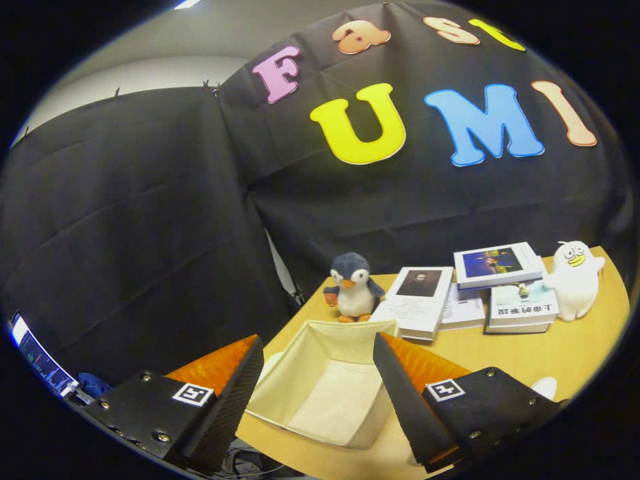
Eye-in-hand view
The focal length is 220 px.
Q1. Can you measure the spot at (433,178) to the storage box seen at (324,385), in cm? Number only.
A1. 78.0

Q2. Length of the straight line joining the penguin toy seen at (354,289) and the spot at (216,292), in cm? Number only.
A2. 63.3

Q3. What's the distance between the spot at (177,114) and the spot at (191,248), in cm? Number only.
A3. 75.3

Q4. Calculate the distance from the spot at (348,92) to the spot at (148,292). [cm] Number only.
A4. 113.7

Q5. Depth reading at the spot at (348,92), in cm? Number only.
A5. 66.9

